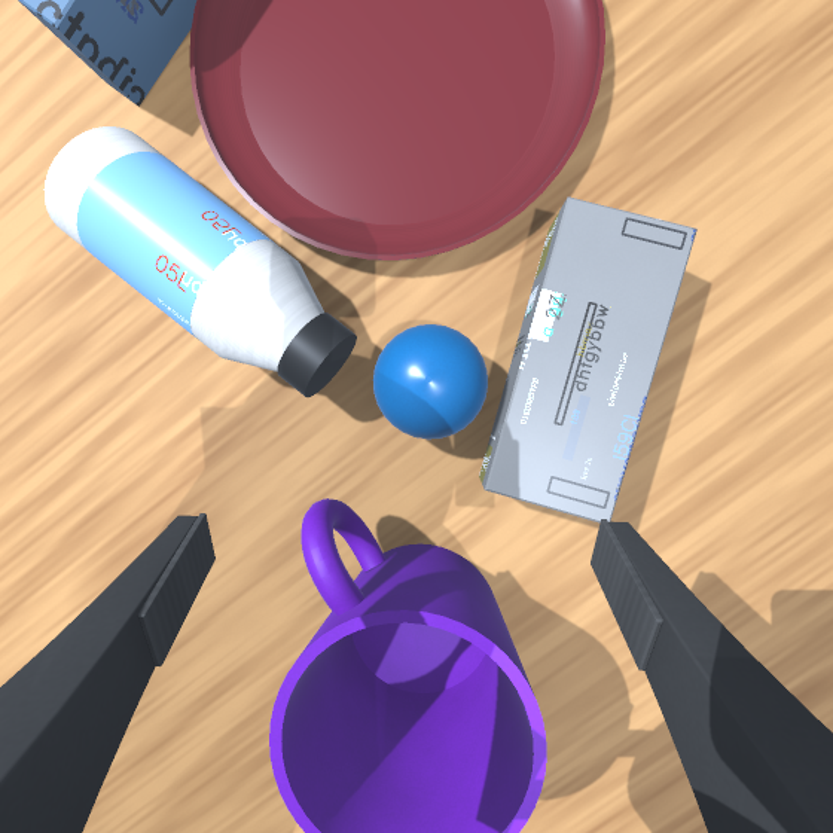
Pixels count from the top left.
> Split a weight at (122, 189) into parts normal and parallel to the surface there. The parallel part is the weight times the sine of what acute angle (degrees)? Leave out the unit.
12
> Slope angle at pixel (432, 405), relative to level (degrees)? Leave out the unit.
24
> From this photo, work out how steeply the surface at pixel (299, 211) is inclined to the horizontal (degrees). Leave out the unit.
21
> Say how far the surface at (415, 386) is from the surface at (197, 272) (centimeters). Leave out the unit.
8.2
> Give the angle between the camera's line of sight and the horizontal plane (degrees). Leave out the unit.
86
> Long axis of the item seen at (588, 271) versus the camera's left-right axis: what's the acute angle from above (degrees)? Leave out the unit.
75
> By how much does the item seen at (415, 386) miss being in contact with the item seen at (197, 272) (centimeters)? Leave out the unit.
1.2
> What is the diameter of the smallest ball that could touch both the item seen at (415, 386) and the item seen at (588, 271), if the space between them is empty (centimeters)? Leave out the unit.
0.8
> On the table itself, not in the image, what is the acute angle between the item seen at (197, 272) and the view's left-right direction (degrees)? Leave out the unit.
38
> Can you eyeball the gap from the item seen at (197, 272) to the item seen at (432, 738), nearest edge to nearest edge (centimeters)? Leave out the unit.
3.8
